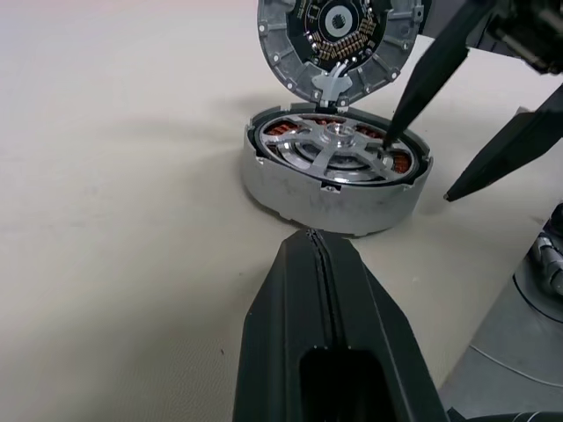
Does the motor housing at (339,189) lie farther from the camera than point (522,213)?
No.
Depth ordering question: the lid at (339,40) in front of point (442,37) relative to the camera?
No.
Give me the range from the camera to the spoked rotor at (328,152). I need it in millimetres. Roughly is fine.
169 millimetres.
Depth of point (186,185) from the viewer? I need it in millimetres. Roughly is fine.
185 millimetres.
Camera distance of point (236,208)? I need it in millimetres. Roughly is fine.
175 millimetres.
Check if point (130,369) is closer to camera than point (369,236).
Yes.
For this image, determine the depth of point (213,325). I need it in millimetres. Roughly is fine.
119 millimetres.
